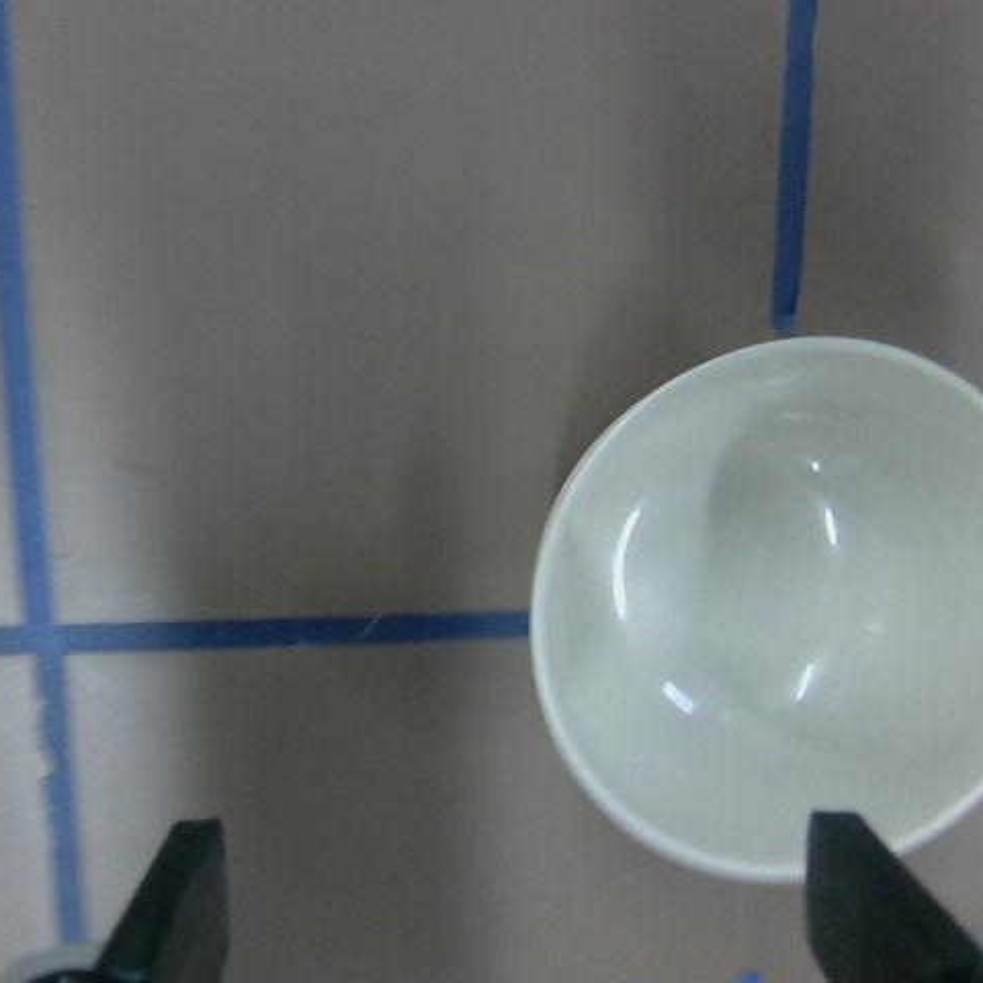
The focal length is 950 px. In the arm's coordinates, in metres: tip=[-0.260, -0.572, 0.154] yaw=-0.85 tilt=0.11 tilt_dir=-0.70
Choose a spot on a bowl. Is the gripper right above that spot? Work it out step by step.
Bowl: at (801, 605)
Where the gripper would land: (425, 623)
Gap right in the image ≈ 0.128 m
Gap up in the image ≈ 0.002 m
Image right, in the arm's axes = (cos(yaw), sin(yaw)) = (cos(-0.85), sin(-0.85)) = (0.660, -0.751)
Image up, in the arm's axes = (-sin(yaw), cos(yaw)) = (0.751, 0.660)
Move = gap right × image right + gap up × image up = 0.128 × (0.660, -0.751) + 0.002 × (0.751, 0.660) = (0.086, -0.095) m
Target = tip + move = (-0.260, -0.572) + (0.086, -0.095) = (-0.174, -0.667) m
Length of the move = √(0.086² + (-0.095)²) = 0.128 m
Lined up (within 0.02 m)? 0.128 ≥ 0.02, so no
